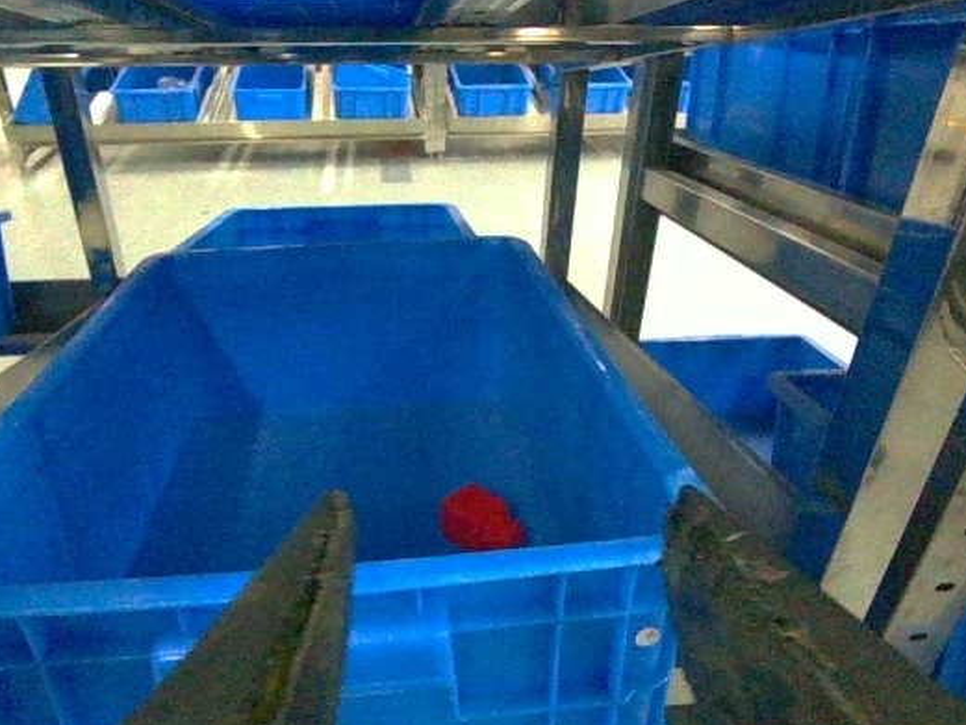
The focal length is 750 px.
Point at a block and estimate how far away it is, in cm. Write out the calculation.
Pixel: (479, 516)
Opposite edges: (440, 518), (518, 518)
Apparent span = 518 − 440 = 78 px
Physical span ≈ 5.5 cm
Distance from the camera = focal length × physical span ÷ apparent span = 750 × 5.5 ÷ 78 = 52.9 cm
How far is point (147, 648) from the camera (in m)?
0.268
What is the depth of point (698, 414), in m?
0.618
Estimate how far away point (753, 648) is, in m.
0.078
